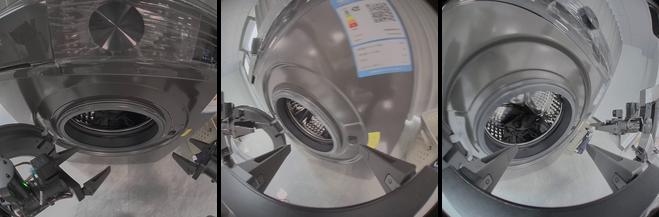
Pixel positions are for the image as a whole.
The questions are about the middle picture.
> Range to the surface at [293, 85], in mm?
150
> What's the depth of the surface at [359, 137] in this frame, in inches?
5.6
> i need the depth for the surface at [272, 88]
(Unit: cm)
20.0
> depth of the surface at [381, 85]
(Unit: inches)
3.0
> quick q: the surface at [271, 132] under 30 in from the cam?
Yes
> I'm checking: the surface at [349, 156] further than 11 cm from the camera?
Yes
